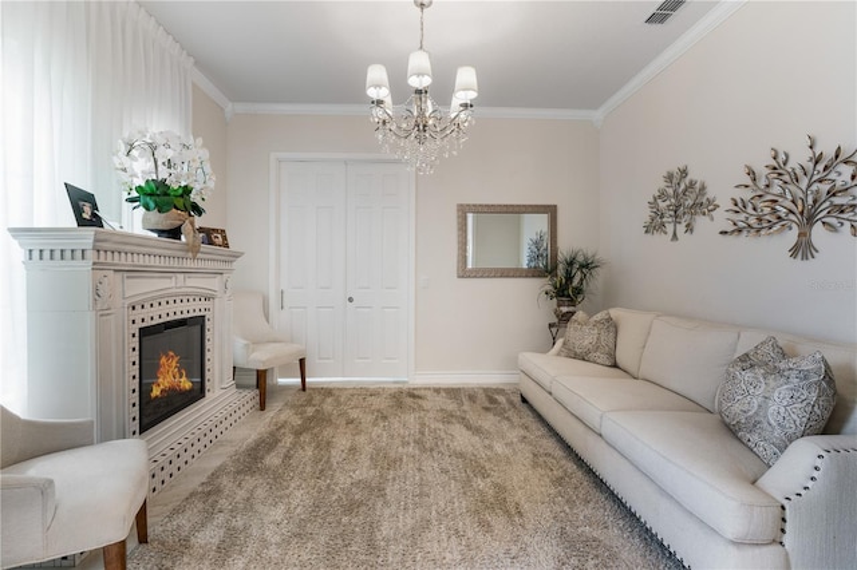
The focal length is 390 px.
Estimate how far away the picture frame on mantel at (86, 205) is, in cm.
192.6
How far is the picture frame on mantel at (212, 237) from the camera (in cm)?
321.1
